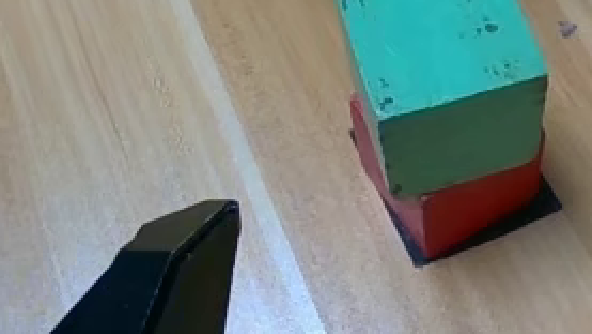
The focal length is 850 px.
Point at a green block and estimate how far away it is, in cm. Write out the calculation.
Location: (449, 69)
Edge pixels: (361, 96), (535, 44)
Size in pixels = sqrt((535 - 361)**2 + (96 - 44)**2) = 182 px
Physical size ~ 4.2 cm
Depth = focal length * physical size / size in pixels = 850 * 4.2 / 182 = 19.6 cm
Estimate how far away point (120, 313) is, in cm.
9.2
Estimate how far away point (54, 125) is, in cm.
27.8
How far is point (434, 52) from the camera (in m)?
0.198
